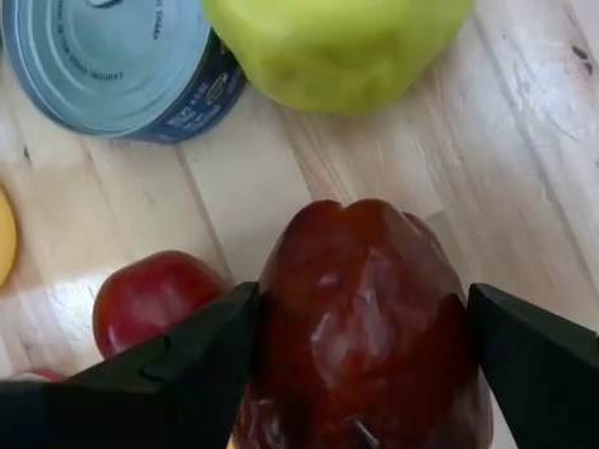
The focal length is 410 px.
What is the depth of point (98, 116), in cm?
14.3
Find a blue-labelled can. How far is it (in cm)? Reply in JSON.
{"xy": [111, 63], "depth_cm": 14.2}
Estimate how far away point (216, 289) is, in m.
0.15
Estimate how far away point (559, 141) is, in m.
0.14
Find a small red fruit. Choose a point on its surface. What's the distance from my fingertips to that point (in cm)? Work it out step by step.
Where the fingertips would meet: at (365, 299), depth ≈ 10.9 cm
Small red fruit: at (155, 300), depth ≈ 13.6 cm
Ahead = object depth - fingertip depth = 13.6 - 10.9 = 2.7 cm
Right of the fingertips ≈ -6.7 cm
Down from the fingertips ≈ 0.5 cm
Distance = √(ahead² + right² + down²) = √(2.7² + (-6.7)² + 0.5²) = 7.2 cm
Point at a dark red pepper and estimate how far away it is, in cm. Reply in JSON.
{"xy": [361, 329], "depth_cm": 8.6}
